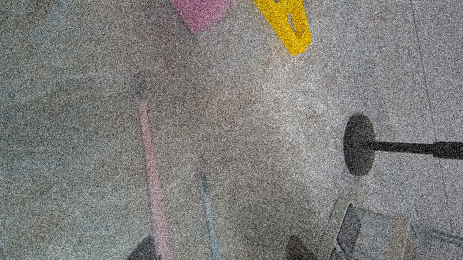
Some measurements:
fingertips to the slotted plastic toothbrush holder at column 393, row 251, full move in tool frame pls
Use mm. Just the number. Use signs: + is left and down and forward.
[-226, 170, 107]
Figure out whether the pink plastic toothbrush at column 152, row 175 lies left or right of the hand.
left
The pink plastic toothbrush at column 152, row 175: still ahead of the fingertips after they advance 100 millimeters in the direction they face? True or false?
false
